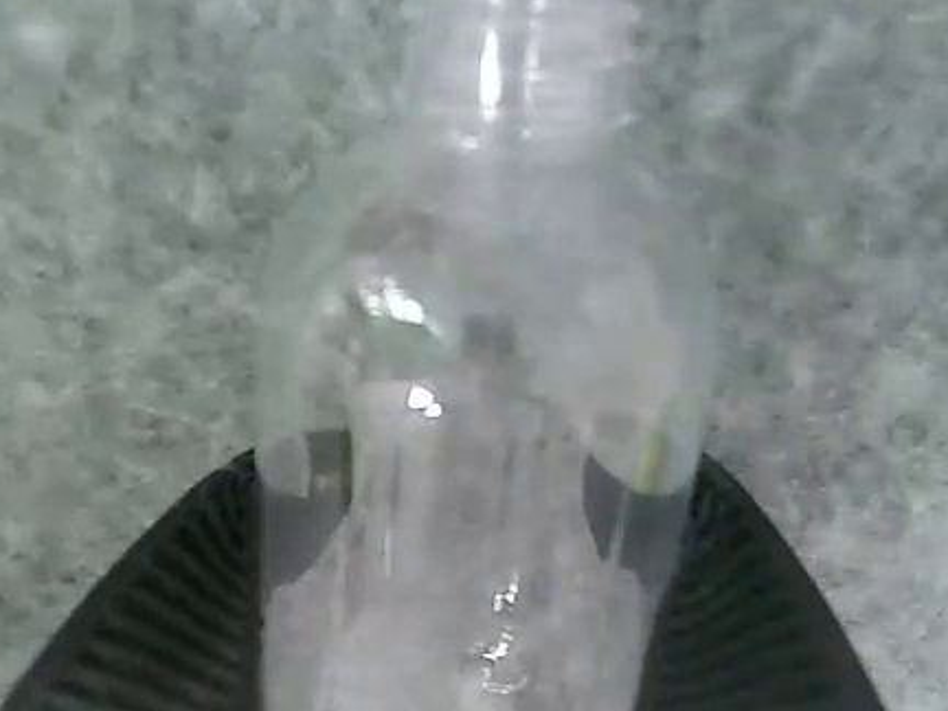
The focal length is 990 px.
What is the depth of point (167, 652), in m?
0.087
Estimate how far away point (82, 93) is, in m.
0.108
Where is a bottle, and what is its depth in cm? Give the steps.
Pixel: (488, 330)
Opposite edges: (260, 382), (709, 382)
Size in the image = 709 - 260 = 449 px
True size: about 5.4 cm
Depth = focal length * true size / size in the image = 990 * 5.4 / 449 = 11.9 cm
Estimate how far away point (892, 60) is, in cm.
11.0
